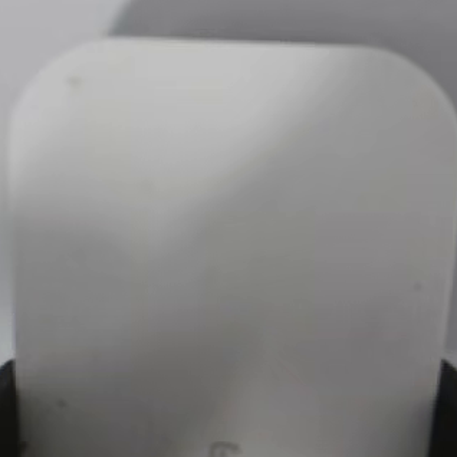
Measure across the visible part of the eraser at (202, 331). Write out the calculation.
Actual span ≈ 6.1 cm
Edges: (16, 331), (444, 331)
Apparent span = 444 - 16 = 428 px
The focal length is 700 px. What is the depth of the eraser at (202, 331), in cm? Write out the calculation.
Distance from the camera = focal length · actual span / apparent span = 700 · 6.1 / 428 = 10.0 cm
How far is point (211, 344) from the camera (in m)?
0.100
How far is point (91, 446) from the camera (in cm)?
10.4
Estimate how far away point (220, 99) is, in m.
0.092
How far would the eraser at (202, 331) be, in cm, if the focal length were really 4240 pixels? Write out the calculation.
Distance from the camera = focal length · actual span / apparent span = 4240 · 6.1 / 428 = 60.4 cm
